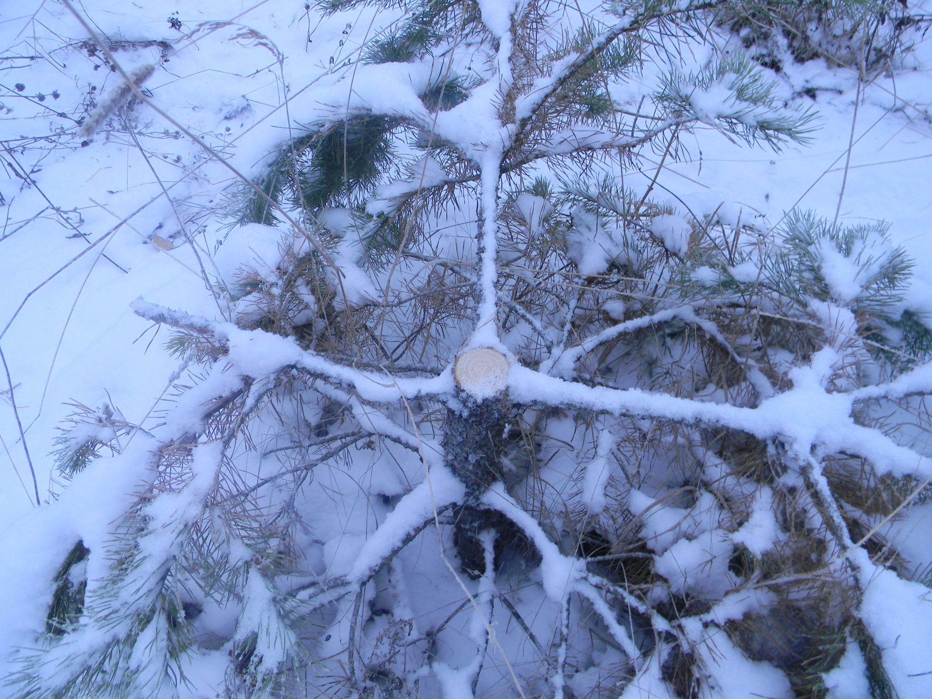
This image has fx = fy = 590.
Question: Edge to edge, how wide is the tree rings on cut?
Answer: 6.5 centimetres

